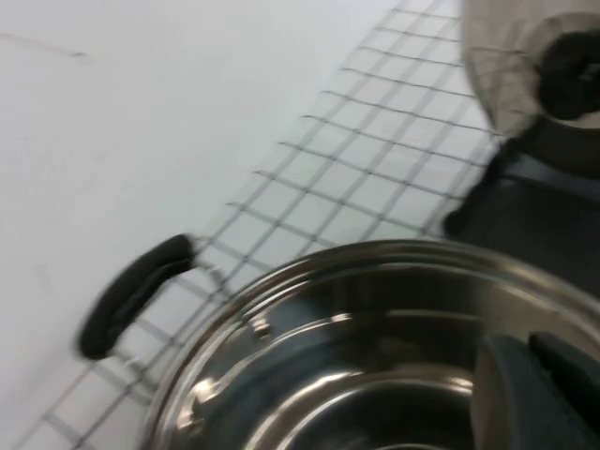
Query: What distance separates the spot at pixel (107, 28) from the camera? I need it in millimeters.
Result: About 374 millimeters
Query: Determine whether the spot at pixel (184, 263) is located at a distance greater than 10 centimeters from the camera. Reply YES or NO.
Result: YES
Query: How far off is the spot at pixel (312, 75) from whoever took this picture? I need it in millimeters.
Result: About 626 millimeters
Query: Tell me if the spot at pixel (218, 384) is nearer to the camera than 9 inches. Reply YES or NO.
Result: NO
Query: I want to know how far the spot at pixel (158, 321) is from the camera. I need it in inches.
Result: About 19.0 inches
